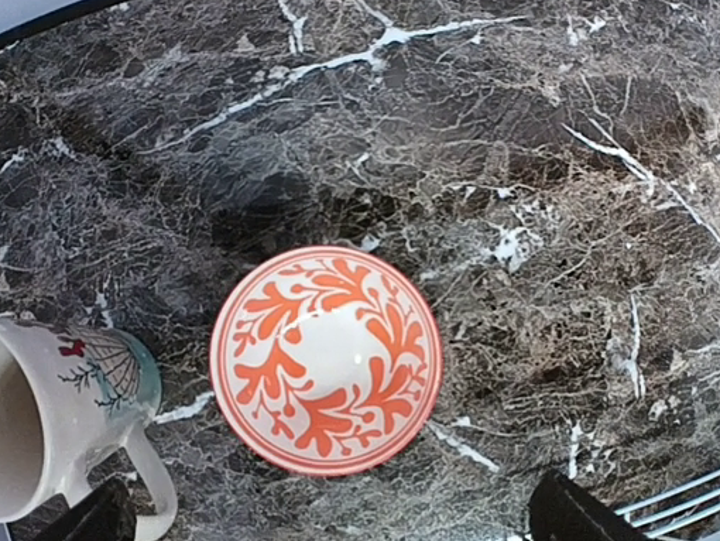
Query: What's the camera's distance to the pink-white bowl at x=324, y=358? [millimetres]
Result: 276 millimetres
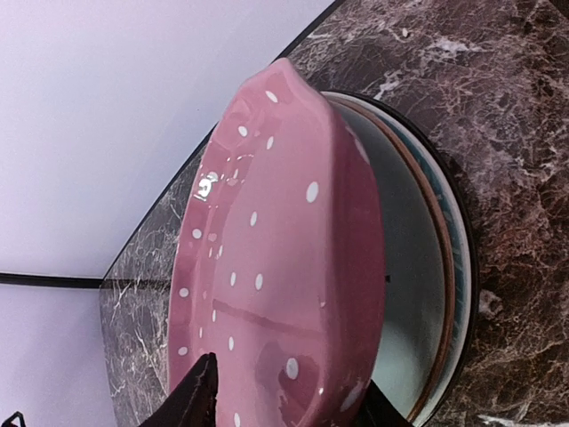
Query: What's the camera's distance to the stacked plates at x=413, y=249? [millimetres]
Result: 102 millimetres
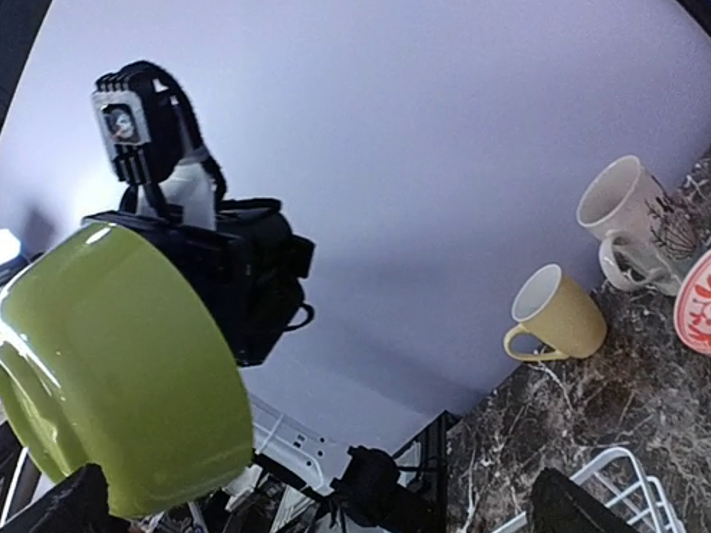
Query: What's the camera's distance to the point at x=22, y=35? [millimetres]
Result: 2319 millimetres
